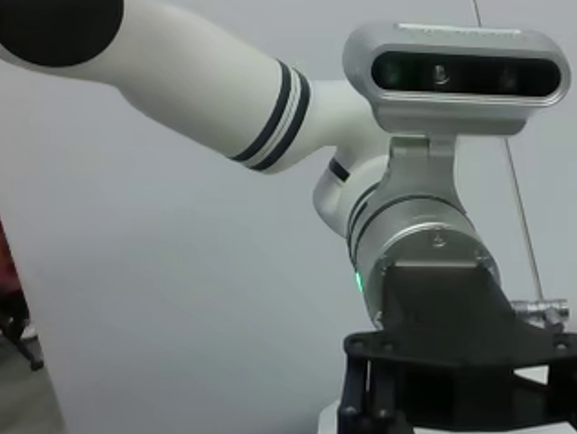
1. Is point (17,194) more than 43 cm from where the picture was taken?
yes
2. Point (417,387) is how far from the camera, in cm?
39 cm
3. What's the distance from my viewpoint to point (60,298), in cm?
87 cm
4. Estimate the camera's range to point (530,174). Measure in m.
0.85 m
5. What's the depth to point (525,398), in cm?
39 cm
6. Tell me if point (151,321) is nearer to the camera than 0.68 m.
no
